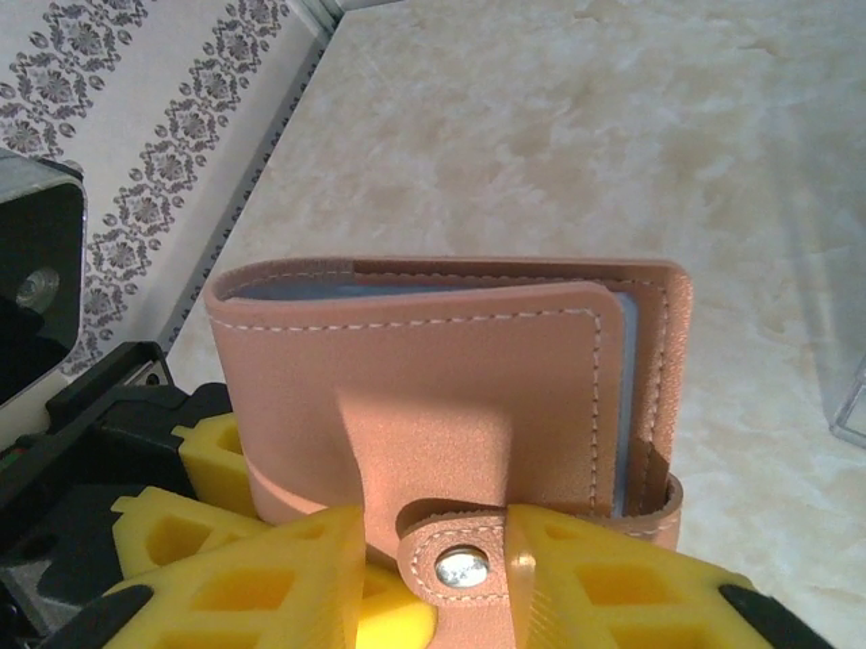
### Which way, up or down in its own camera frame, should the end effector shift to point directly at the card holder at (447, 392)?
Up.

